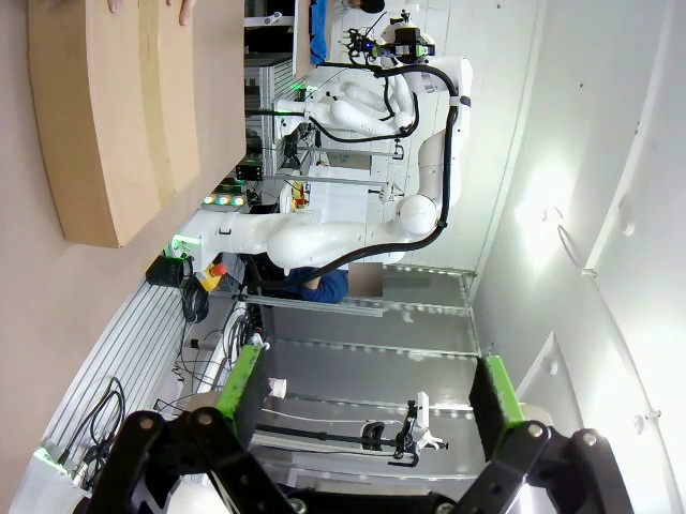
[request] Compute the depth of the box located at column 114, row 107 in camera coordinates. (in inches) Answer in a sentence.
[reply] Its depth is about 14.3 inches.
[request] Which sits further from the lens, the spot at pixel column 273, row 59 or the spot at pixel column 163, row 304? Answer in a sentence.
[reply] The spot at pixel column 273, row 59 is further away.
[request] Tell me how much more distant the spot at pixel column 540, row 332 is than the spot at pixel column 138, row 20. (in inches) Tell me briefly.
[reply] 83.4 inches, approximately.
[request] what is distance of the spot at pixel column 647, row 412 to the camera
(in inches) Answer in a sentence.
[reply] It's 50.6 inches away.
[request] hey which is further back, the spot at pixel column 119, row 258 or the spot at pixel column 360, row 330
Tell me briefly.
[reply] Looks like the spot at pixel column 360, row 330.
